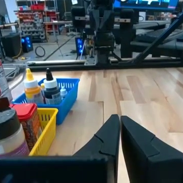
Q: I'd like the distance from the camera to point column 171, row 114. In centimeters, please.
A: Roughly 38.0 cm.
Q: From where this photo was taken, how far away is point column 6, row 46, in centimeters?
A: It's about 402.8 cm away.
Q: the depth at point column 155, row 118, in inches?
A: That's 14.6 in.
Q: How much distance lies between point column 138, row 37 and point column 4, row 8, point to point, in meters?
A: That's roughly 4.629 m.
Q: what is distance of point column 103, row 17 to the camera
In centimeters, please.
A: It's roughly 49.2 cm from the lens.
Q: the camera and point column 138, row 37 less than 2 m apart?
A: Yes.
